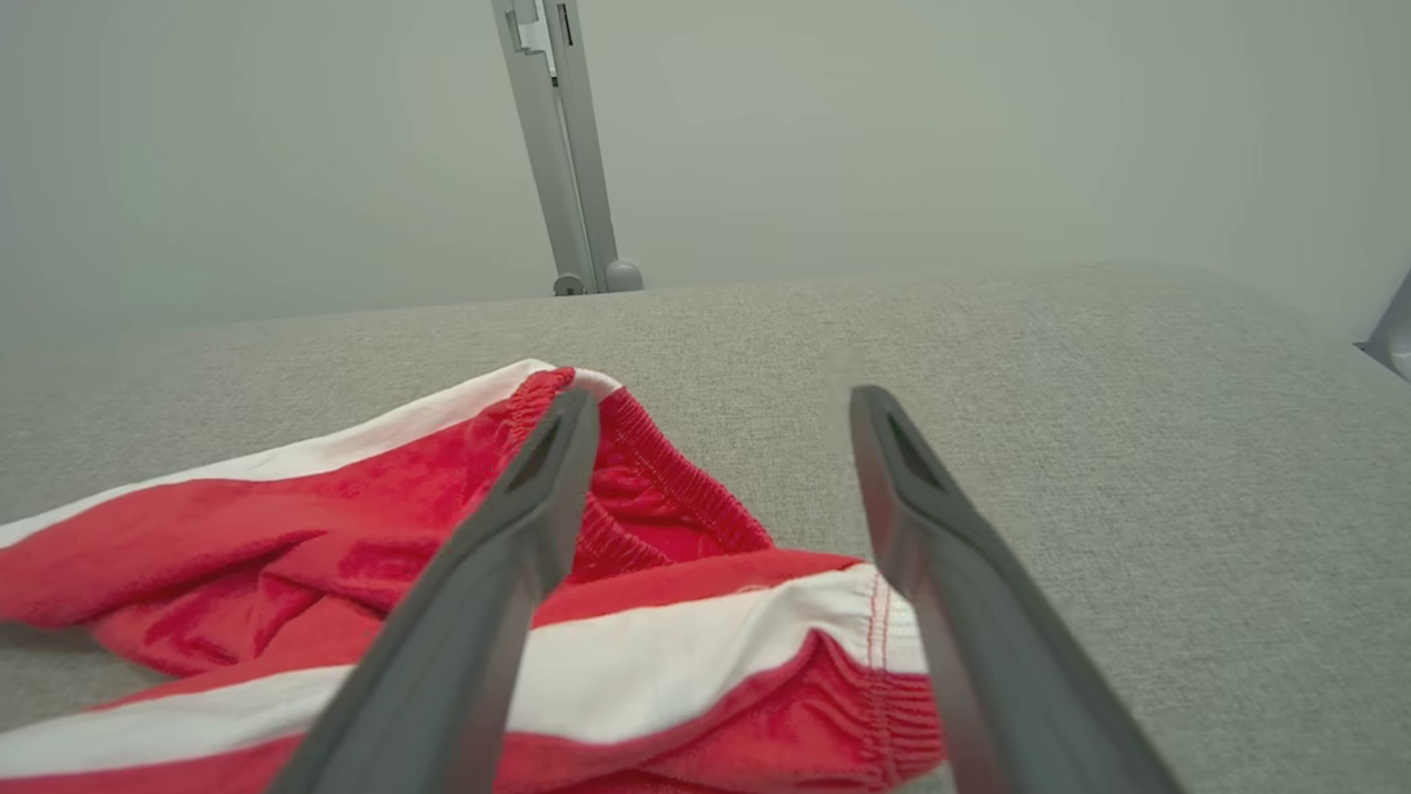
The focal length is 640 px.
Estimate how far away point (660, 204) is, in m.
0.677
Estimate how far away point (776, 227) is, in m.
0.686
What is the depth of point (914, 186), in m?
0.656
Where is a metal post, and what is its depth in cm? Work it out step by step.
Pixel: (541, 89)
Opposite edges: (515, 99), (588, 83)
Size in pixels = √((588 - 515)² + (99 - 83)²) = 75 px
True size ≈ 7.1 cm
Distance from the camera = focal length × true size / size in pixels = 640 × 7.1 / 75 = 60.6 cm
